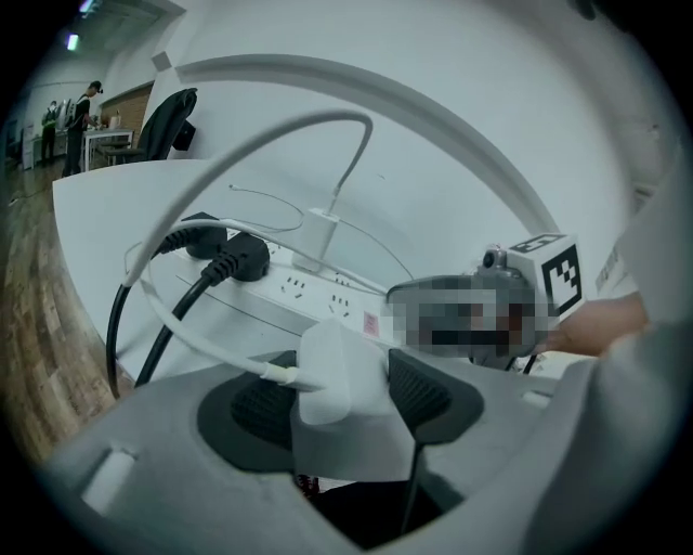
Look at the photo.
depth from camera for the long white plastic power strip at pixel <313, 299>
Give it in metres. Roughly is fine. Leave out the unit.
0.13
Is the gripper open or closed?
Closed around a white object.
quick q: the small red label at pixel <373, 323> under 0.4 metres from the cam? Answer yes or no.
yes
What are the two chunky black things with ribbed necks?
They are electrical plugs with black cords.
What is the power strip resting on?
The power strip is on a white table.
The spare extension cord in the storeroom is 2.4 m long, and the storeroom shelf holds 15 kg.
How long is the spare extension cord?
The spare extension cord is 2.4 m long.
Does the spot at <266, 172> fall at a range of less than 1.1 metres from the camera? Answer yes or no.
yes
